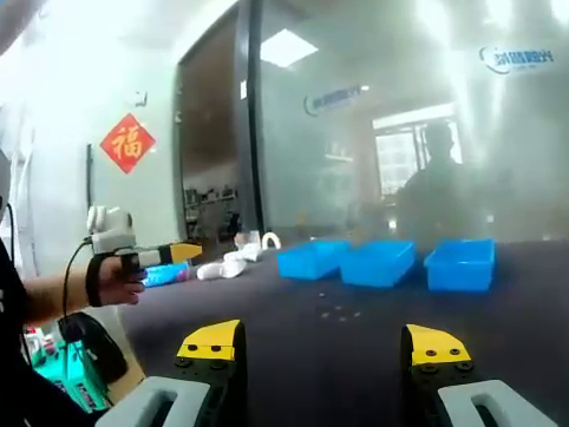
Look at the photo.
Operator: Let me know the depth of point 230,175. Tell me briefly.
Robot: The depth of point 230,175 is 1372 mm.
Operator: What depth does the camera see point 236,91 at? Tell me briefly.
Robot: The picture puts point 236,91 at a depth of 1084 mm.
Operator: Please report the distance between the lens and point 146,104. Answer in a sentence.
Robot: In this image, the depth of point 146,104 is roughly 1556 mm.
Operator: Tell me the distance from the camera to point 488,47. Tell me briefly.
Robot: The picture puts point 488,47 at a depth of 408 mm.
Operator: Can you tell how far point 331,354 is from the camera? Tell me briefly.
Robot: The camera depth at point 331,354 is 240 mm.
Operator: How far off is point 410,156 from whoever took this picture? Answer in a sentence.
Robot: From the viewpoint of this photo, point 410,156 is 638 mm away.
Operator: What is the distance between the camera and point 391,309? Answer in a sentence.
Robot: Relative to the camera, point 391,309 sits at a depth of 317 mm.
